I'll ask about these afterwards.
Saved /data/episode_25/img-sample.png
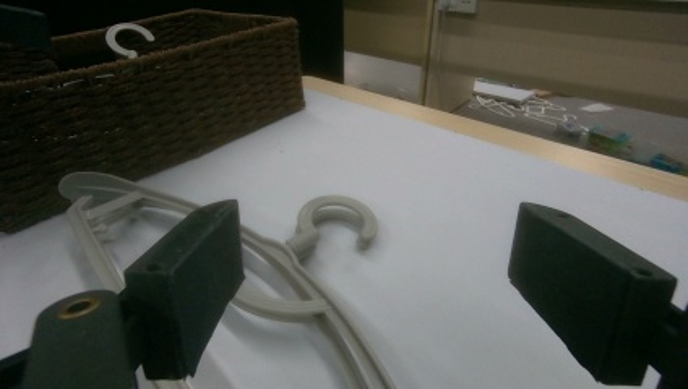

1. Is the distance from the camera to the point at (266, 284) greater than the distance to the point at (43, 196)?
nope
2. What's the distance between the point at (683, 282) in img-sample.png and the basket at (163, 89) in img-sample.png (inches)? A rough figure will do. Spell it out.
nineteen inches
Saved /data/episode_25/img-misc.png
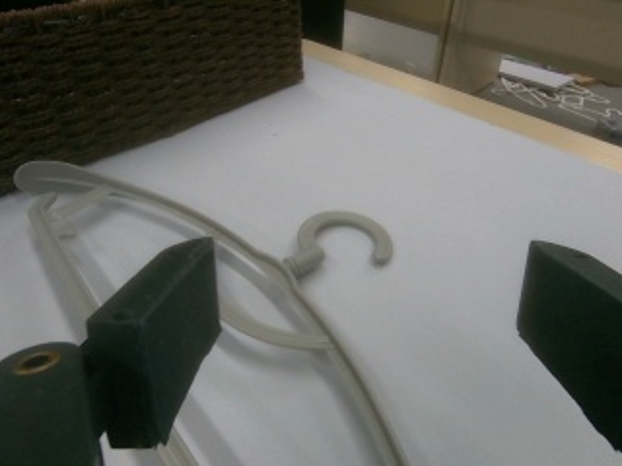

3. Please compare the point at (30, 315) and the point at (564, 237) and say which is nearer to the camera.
the point at (30, 315)
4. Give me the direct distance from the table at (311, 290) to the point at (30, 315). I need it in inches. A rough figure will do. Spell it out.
seven inches
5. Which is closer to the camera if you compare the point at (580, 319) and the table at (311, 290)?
the point at (580, 319)
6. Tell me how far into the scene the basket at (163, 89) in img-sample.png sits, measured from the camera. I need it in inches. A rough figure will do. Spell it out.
fourteen inches
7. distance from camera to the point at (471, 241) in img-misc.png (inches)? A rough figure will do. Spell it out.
twelve inches
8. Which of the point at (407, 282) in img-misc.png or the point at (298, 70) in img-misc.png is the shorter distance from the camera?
the point at (407, 282) in img-misc.png
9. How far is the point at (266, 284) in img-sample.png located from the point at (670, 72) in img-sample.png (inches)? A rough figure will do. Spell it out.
sixty-two inches
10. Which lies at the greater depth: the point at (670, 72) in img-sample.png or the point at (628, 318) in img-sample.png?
the point at (670, 72) in img-sample.png
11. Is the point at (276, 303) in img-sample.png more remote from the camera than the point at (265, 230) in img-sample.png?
nope
